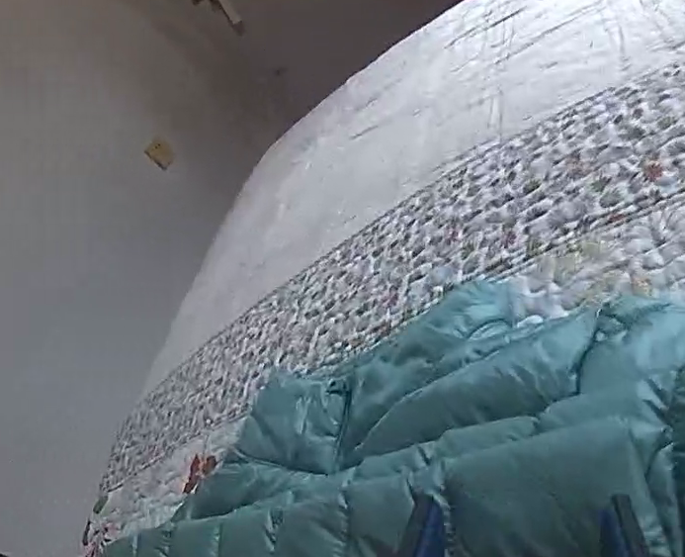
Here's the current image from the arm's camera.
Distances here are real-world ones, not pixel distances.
The distance from pixel x=636, y=495 to pixel x=301, y=139 is 105.7 centimeters.
The distance between the lens and pixel x=49, y=481 is 122.0 centimeters.
Measured from the camera, pixel x=636, y=495 is 13.7 centimeters away.
The distance between the lens and pixel x=325, y=29 is 182.9 centimeters.
The picture puts pixel x=293, y=240 at a depth of 75.6 centimeters.
Along the camera's viewing axis, pixel x=205, y=331 is 83.4 centimeters out.
From the camera's viewpoint, the farther of pixel x=301, y=139 and pixel x=57, y=398 is pixel x=57, y=398.
